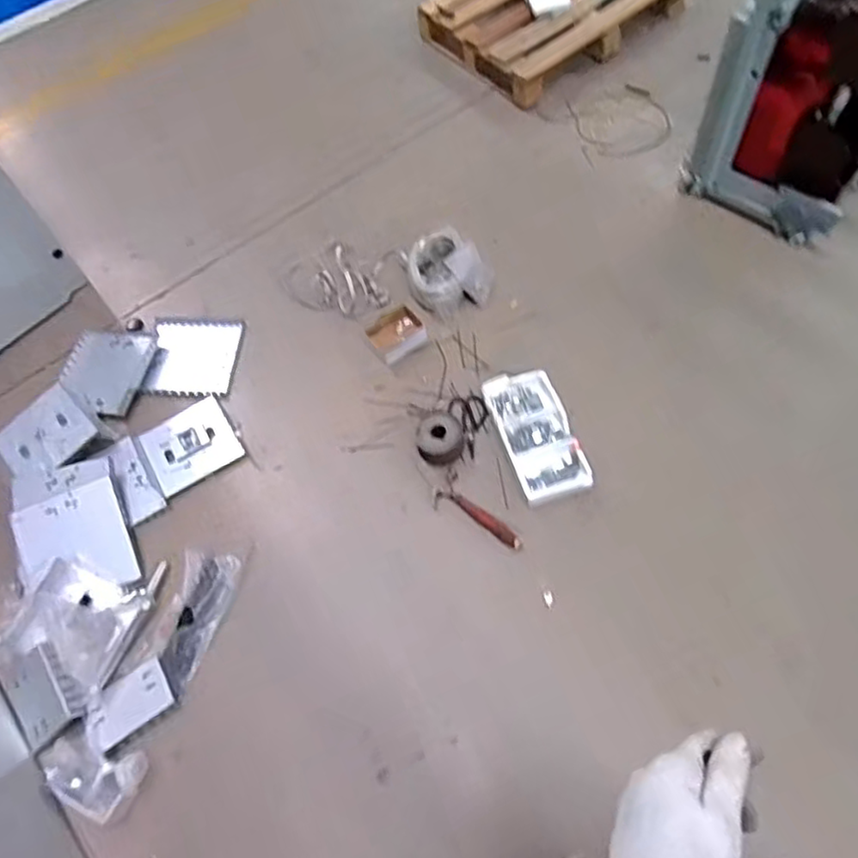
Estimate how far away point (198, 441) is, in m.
1.695
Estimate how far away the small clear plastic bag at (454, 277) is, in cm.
184.6
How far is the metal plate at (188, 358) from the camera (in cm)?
185.0
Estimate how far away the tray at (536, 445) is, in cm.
161.4
